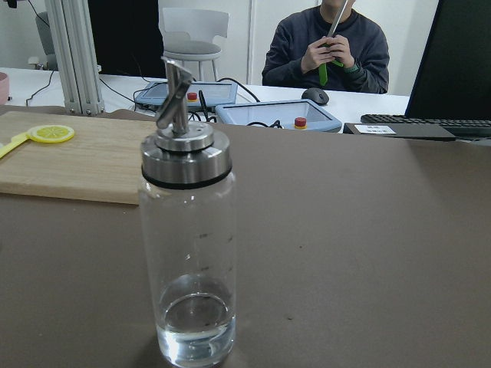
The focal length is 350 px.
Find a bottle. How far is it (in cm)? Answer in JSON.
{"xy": [186, 193], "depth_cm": 19.1}
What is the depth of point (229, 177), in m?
0.206
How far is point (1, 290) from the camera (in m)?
0.310
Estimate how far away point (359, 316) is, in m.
0.304
